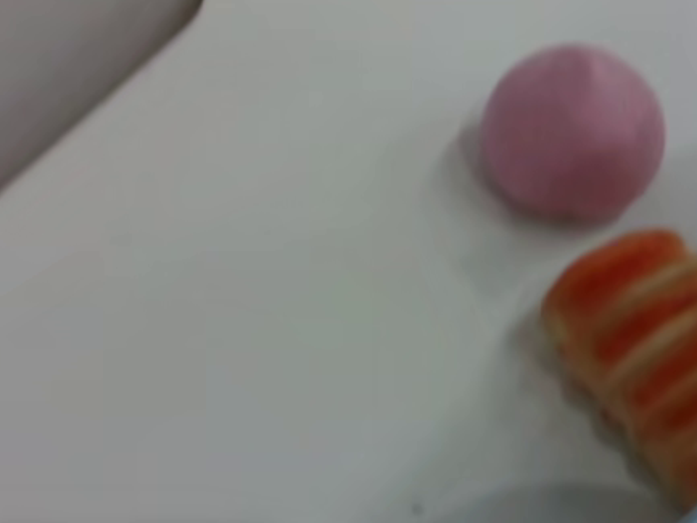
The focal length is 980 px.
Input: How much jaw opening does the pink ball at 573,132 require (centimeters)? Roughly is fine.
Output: 6 cm.
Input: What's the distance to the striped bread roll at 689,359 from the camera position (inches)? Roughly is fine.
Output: 12 in.
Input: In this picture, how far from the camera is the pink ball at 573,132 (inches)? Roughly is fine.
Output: 13 in.
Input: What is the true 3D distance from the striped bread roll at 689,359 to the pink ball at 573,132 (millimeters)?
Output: 90 mm.
